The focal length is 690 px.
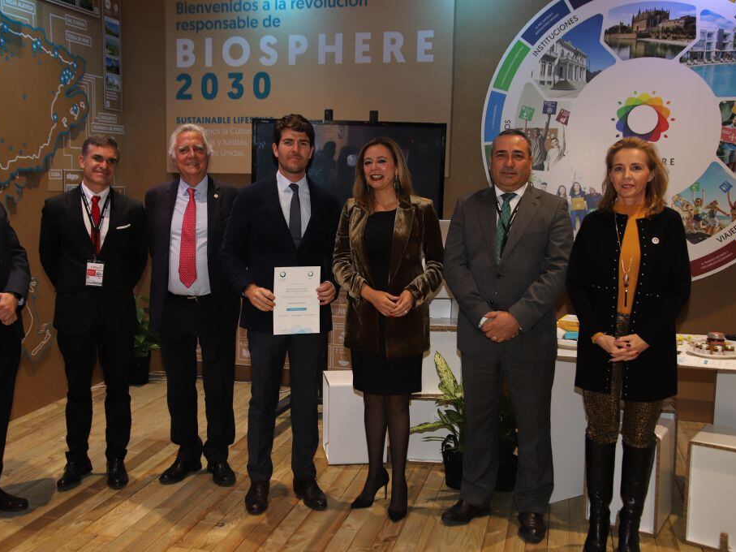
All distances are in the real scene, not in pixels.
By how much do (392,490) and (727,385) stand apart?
163cm

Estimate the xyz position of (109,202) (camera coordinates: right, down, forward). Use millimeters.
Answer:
(-1272, -362, 3381)

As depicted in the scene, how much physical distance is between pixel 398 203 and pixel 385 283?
36 centimetres

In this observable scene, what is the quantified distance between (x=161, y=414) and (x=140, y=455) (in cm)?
79

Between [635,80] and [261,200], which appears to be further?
[635,80]

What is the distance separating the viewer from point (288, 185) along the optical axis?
3137 millimetres

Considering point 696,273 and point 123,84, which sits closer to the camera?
point 696,273

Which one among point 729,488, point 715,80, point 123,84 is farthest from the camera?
point 123,84

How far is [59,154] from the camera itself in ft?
16.0

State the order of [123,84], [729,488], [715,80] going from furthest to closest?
[123,84]
[715,80]
[729,488]

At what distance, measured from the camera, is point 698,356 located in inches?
129

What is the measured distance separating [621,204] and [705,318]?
7.98 ft

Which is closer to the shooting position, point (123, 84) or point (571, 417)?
point (571, 417)

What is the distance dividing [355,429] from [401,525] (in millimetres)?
816

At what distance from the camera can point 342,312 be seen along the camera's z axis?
5.06m

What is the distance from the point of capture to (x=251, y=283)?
3.10 meters

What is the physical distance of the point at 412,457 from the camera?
393cm

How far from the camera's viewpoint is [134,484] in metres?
3.51

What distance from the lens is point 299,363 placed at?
320 centimetres

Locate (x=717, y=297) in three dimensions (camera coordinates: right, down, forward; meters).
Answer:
(2.36, 0.14, 4.72)

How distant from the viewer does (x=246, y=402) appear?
5.04 meters

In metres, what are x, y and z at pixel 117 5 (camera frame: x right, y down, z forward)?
(-1.98, -2.14, 5.42)

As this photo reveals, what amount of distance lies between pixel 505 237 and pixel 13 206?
337 cm
